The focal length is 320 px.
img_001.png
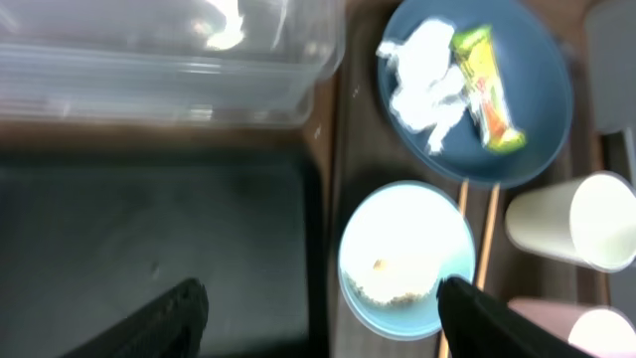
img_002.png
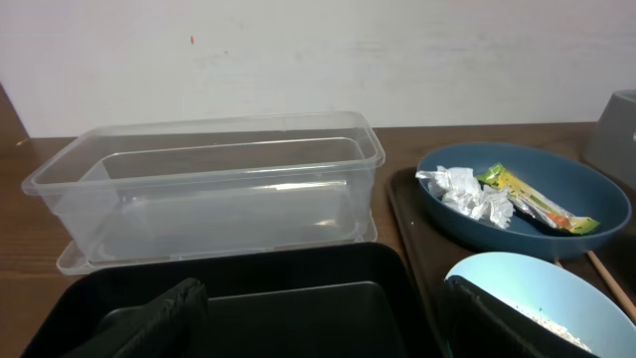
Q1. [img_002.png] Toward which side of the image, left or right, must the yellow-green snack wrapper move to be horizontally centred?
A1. Left.

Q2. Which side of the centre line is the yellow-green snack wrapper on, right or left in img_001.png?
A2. Right.

